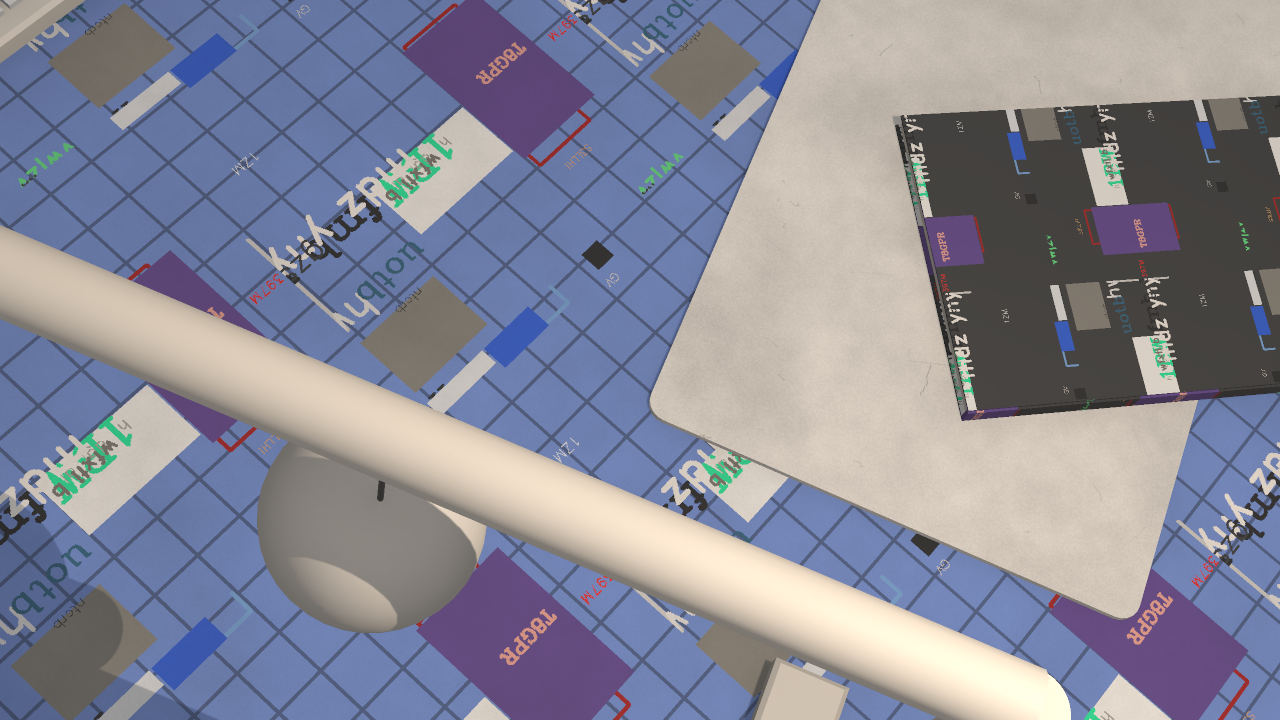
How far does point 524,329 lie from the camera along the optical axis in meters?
0.73

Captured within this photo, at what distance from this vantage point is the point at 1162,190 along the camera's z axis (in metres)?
0.79

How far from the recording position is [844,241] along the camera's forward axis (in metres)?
0.77

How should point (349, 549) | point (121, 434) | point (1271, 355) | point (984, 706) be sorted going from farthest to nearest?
point (1271, 355) → point (121, 434) → point (349, 549) → point (984, 706)

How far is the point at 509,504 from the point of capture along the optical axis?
380 mm

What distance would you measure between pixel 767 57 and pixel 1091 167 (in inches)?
5.89

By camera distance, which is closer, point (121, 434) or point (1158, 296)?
point (121, 434)

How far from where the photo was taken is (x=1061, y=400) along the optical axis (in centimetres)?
74.6

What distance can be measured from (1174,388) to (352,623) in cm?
43.4

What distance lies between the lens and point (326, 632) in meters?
0.67

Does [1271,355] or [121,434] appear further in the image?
[1271,355]

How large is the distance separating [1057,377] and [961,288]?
5.4cm

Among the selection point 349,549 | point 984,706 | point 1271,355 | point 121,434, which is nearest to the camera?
point 984,706

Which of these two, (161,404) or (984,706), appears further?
(161,404)

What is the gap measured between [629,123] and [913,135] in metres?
0.12

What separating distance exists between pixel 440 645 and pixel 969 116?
1.069 feet

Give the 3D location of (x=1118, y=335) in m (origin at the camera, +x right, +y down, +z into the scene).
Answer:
(0.201, -0.010, 0.762)

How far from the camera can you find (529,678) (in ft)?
2.23

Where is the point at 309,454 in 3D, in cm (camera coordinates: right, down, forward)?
(-7.9, 2.3, 43.6)

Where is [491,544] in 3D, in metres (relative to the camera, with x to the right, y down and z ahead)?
(-0.057, 0.071, 0.696)

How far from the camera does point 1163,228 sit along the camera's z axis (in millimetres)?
786

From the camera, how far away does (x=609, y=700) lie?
680 millimetres

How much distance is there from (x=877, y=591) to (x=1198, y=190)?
0.785 ft
